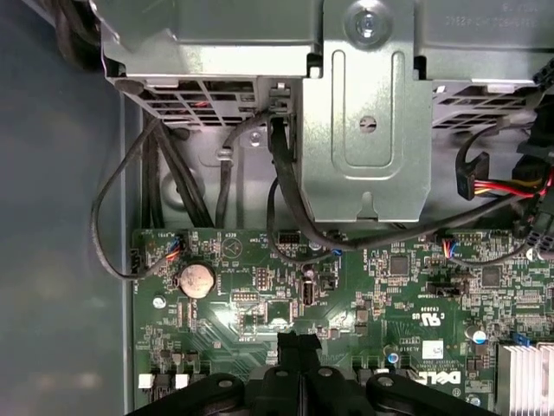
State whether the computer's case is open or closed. Open, with the insides exposed
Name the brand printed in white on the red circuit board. The board is green; it says Dell.
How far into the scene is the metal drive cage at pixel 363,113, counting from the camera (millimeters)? 124 mm
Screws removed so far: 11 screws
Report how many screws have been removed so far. 11 screws
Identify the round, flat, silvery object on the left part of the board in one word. Battery
